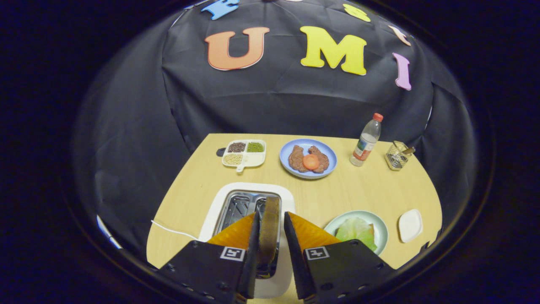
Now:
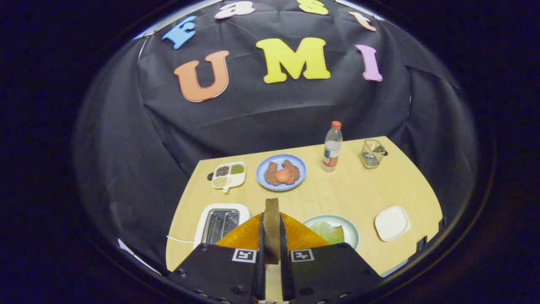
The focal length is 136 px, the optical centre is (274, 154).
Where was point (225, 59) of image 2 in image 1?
[264, 35]
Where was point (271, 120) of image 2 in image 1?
[300, 103]
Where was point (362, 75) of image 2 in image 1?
[394, 80]
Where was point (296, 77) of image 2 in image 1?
[333, 66]
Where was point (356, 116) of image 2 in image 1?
hidden
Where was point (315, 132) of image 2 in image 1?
[339, 126]
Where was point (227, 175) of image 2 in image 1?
[243, 153]
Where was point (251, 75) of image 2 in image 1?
[288, 55]
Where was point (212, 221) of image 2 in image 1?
[230, 209]
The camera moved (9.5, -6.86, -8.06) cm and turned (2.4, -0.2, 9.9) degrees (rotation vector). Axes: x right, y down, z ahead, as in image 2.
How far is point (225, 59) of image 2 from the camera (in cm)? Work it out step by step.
Same point in image 1: (264, 35)
Lens distortion: too large to triangulate
Estimated depth ≈ 47.7 cm
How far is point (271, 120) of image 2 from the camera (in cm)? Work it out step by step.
Same point in image 1: (300, 103)
Lens distortion: too large to triangulate
Estimated depth ≈ 71.2 cm
